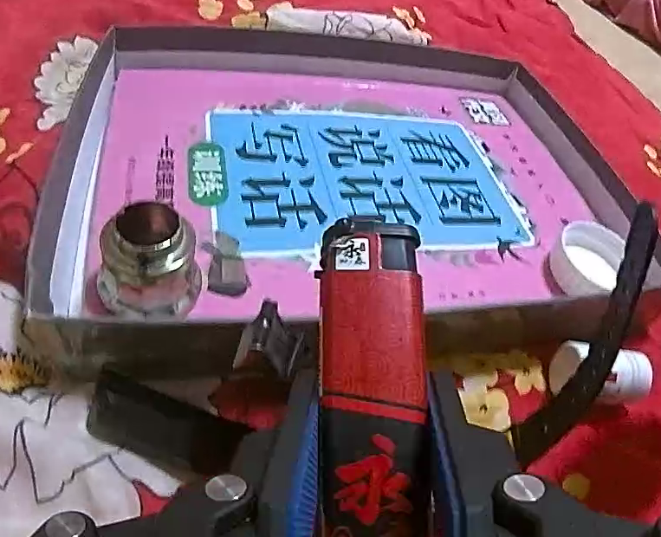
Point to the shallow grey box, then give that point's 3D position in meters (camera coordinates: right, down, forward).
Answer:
[70, 181], at (-0.119, -0.038, 0.221)

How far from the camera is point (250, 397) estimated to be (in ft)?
0.647

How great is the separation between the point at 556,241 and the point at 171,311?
191 millimetres

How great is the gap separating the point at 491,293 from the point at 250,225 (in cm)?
11.6

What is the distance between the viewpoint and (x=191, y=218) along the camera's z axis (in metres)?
0.238

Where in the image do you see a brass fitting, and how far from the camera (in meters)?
(145, 261), 0.181 meters

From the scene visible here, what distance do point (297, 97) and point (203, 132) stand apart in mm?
72

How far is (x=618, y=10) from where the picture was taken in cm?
70.2

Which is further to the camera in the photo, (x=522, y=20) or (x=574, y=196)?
(x=522, y=20)

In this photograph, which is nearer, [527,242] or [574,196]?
[527,242]

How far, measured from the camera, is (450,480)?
0.083 metres

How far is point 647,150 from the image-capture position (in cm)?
40.5

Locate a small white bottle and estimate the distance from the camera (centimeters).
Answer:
[631, 375], 21.0 centimeters

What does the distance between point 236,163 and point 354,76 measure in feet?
0.435

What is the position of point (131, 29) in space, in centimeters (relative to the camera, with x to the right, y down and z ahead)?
(-12.9, -14.9, 29.7)

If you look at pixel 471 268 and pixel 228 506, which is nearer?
pixel 228 506

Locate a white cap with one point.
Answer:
(586, 256)

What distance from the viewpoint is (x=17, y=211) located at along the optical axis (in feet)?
0.710

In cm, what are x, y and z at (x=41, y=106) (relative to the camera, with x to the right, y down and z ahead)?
(-17.2, -9.2, 27.0)

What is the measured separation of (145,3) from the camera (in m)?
0.350

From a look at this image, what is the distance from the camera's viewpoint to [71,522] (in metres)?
0.069
